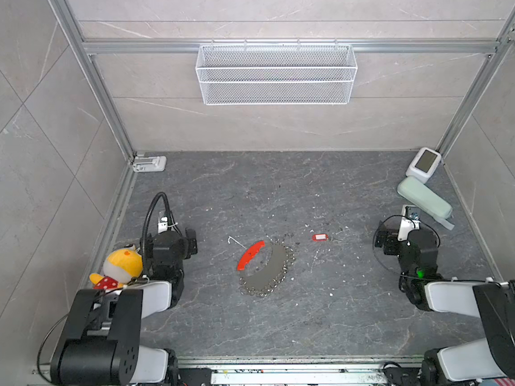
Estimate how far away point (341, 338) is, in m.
0.82
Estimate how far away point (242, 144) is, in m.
1.25
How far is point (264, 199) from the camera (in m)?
1.10
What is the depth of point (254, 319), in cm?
85.0
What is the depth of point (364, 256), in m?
0.97
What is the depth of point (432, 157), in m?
1.17
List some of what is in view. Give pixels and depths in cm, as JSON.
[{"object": "white corner bracket", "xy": [143, 163], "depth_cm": 117.7}, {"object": "white digital timer", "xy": [423, 165], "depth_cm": 114.2}]
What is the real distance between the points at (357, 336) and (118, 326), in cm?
59.8
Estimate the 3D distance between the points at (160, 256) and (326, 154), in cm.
73.9
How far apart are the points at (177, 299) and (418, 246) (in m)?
0.53
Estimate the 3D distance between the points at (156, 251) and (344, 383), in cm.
53.1
